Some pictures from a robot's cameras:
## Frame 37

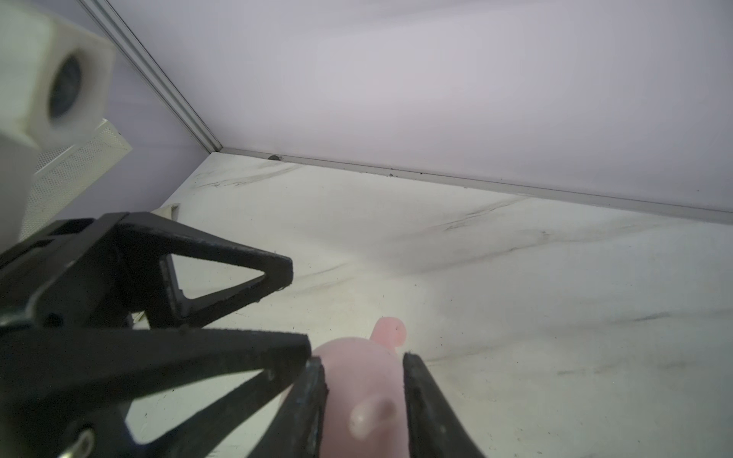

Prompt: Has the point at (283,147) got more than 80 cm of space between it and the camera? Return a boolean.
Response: false

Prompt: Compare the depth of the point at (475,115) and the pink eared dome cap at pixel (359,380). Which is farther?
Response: Probably the point at (475,115).

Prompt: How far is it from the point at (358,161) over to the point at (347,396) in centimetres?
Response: Around 42 cm.

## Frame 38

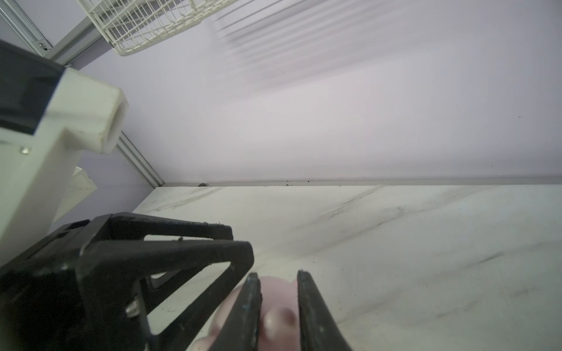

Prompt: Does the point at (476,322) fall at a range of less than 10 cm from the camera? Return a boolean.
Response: false

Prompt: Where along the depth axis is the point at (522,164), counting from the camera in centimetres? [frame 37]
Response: I'd say 34 cm.

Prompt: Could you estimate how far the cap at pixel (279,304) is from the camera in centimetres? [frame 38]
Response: Approximately 9 cm.

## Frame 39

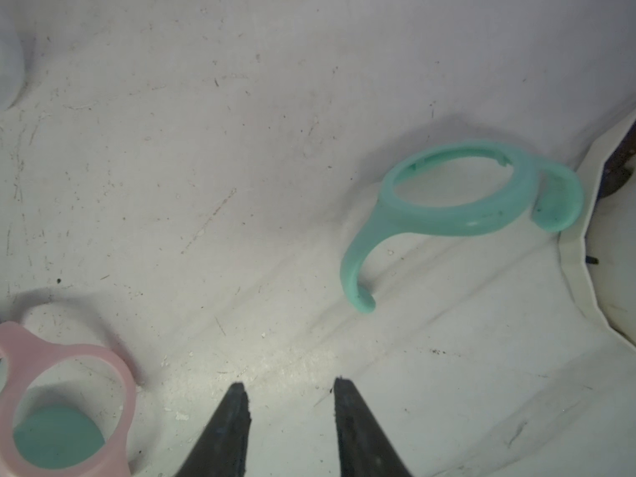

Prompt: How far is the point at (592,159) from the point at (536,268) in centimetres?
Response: About 7 cm apart.

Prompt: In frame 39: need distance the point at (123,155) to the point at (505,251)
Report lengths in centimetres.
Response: ~25 cm

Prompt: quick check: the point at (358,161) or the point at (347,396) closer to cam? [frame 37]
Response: The nearer one is the point at (347,396).

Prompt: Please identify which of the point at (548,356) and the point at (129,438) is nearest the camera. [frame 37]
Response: the point at (129,438)

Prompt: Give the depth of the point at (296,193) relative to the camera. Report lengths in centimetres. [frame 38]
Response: That's 41 cm.

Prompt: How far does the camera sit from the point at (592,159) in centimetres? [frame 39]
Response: It's 18 cm away.

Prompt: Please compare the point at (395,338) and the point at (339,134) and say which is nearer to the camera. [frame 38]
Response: The point at (395,338) is nearer the lens.

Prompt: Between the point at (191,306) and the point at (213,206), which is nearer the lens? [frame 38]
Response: The point at (191,306) is the nearer one.

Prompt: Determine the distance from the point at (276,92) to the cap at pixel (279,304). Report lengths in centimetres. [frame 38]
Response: Approximately 32 cm.

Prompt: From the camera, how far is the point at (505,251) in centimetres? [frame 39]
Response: The depth is 19 cm.

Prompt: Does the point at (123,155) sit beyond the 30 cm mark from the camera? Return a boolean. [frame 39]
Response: false

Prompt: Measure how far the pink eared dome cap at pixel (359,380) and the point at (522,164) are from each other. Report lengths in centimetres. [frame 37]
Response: Roughly 35 cm in a straight line.

